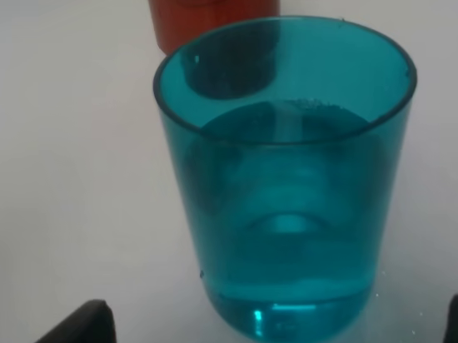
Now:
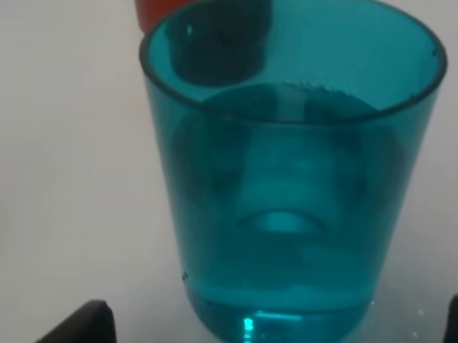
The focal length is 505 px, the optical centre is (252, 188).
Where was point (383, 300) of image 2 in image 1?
[386, 294]
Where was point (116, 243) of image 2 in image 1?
[141, 245]
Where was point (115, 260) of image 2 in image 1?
[139, 260]
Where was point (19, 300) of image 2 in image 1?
[55, 296]
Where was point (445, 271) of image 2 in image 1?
[446, 267]
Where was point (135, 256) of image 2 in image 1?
[157, 257]
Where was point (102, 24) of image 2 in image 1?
[125, 40]
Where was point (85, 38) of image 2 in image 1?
[109, 54]
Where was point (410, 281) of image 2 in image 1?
[412, 277]
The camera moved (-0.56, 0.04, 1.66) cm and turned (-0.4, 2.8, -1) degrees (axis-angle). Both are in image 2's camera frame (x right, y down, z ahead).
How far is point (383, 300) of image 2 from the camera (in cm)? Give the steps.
In image 1: (386, 294)
Lens distortion: small
Without the rotation = (386, 294) rotated by (0.4, -2.8, 1) degrees = (358, 291)
Parallax in x = 358 − 383 = -25 px
Pixels from centre = 358 − 252 = 106 px
Depth = (focal length × move right − pixels from centre × move ahead) ÷ parallax = (505 × (-0.56) − 106 × 1.66) ÷ (-25) = (-282.8 − 175.96) ÷ (-25) = -458.76 ÷ (-25) = 18.4 cm
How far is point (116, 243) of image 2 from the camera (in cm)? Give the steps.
In image 1: (141, 245)
Lens distortion: small
Without the rotation = (141, 245) rotated by (0.4, -2.8, 1) degrees = (114, 240)
Parallax in y = 240 − 243 = -3 px, too small to triangulate
Estimated depth ≈ 20.5 cm
